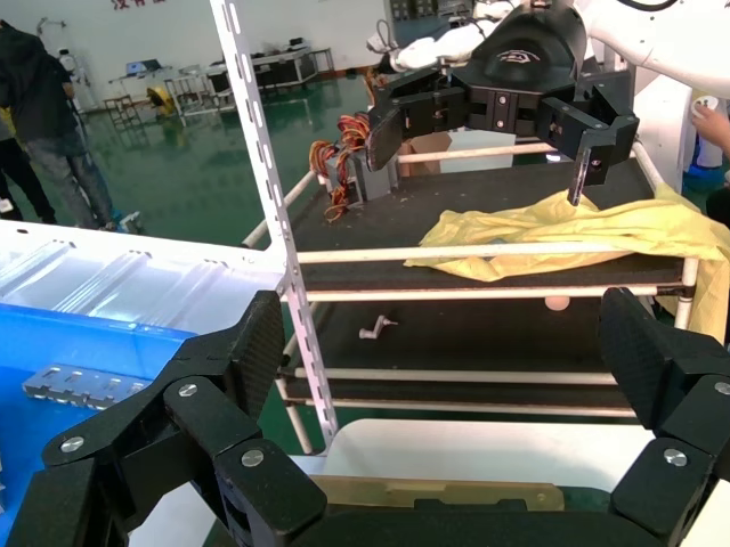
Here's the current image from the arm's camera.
Depth-wise, which is further back, the surface at (146, 279) or the surface at (33, 500)?
Answer: the surface at (146, 279)
Along the viewing direction, how far away is the surface at (432, 309), in metres?
Answer: 1.602 m
What's the z-distance of the surface at (582, 459) from the camera, in metres?
Answer: 0.704 m
